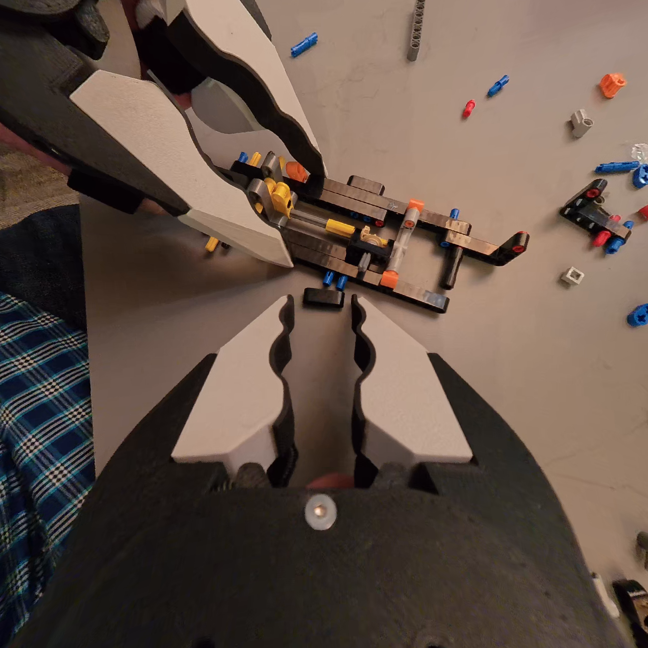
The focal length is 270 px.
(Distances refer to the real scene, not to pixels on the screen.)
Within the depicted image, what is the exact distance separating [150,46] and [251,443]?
6.38 inches

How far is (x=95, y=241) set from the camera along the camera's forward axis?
0.169 meters

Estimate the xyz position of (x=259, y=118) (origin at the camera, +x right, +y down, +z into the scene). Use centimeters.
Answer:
(-3.2, -10.3, 13.6)

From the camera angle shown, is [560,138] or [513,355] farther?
[560,138]

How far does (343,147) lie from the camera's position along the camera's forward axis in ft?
0.610

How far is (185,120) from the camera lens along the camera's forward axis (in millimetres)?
99

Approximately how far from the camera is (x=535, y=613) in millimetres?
39

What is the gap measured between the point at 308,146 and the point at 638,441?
0.751 ft

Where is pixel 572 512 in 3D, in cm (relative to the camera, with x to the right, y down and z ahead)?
(12.0, 9.1, 13.1)

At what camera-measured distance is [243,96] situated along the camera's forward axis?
0.423ft

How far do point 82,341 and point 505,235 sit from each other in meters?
0.270

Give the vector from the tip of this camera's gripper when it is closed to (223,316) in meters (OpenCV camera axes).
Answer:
(-0.059, 0.010, 0.005)

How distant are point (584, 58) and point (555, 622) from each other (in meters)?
0.333

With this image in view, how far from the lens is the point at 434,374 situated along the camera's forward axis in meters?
0.085

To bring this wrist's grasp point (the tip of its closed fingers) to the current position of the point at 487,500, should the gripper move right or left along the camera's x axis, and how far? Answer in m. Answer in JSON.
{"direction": "right", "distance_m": 0.033}

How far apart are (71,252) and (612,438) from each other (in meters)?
0.342

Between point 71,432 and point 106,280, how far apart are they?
0.282 ft

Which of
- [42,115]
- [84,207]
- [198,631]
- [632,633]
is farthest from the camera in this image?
[84,207]

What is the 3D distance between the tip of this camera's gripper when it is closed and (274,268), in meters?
0.038

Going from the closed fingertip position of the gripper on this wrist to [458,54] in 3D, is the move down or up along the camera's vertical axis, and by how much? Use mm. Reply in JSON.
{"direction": "up", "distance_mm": 189}

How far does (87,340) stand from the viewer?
0.559 ft

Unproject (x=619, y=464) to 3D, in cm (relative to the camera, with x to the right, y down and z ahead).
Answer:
(14.7, 7.0, 13.6)

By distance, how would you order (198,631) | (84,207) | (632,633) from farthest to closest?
1. (84,207)
2. (632,633)
3. (198,631)

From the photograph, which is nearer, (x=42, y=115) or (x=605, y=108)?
(x=42, y=115)

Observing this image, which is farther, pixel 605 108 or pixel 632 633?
pixel 605 108

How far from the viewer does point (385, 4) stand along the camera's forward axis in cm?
22.0

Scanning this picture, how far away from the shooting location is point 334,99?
19.6cm
